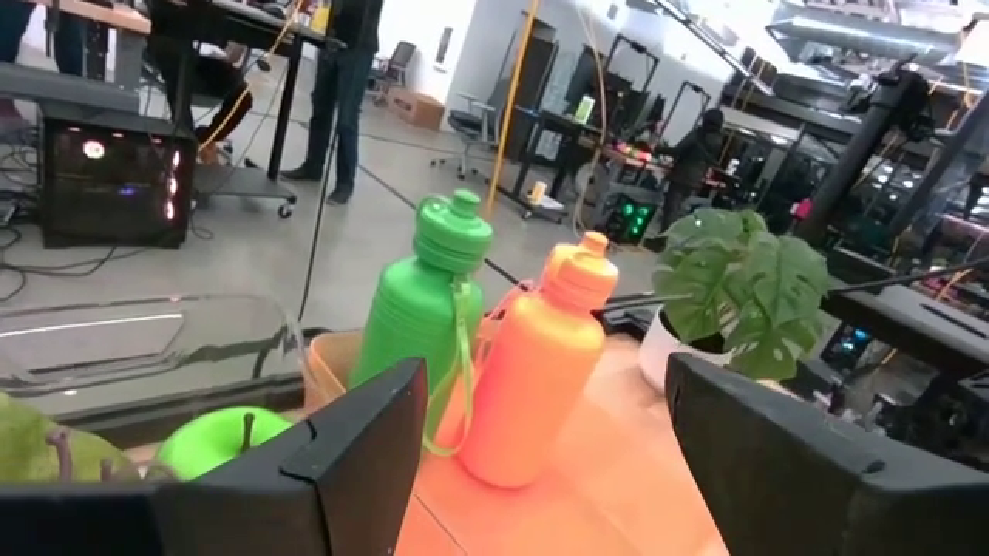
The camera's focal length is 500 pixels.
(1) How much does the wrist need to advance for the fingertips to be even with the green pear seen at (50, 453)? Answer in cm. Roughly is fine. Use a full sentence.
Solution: Measured along the approach axis, the fingertips are short of the green pear seen at (50, 453) by 7 centimeters.
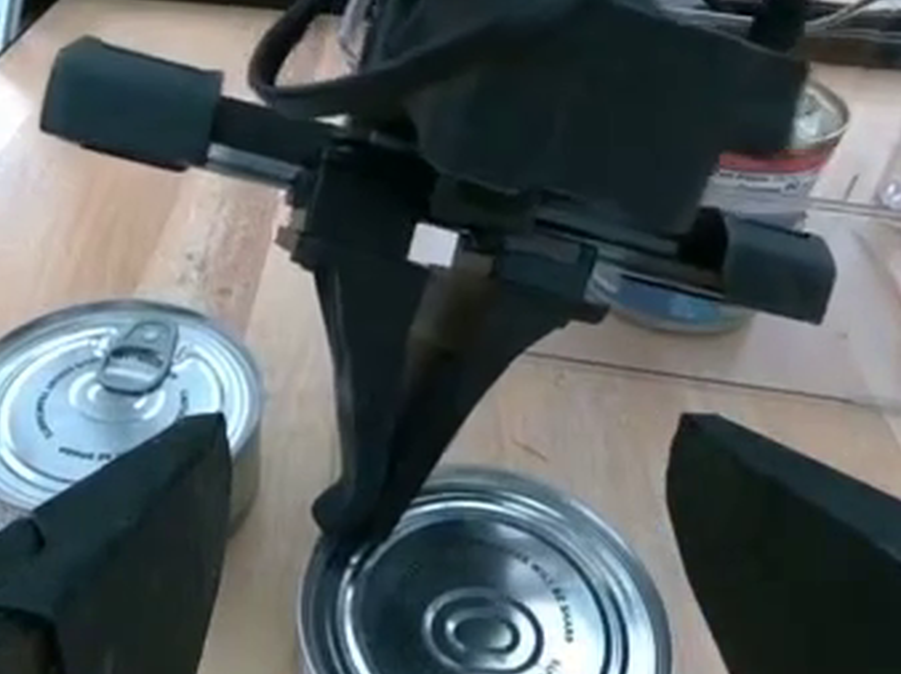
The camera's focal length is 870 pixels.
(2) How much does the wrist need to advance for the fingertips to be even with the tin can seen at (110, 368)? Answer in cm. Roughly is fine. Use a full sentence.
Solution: Measured along the approach axis, the fingertips are short of the tin can seen at (110, 368) by 13 centimeters.
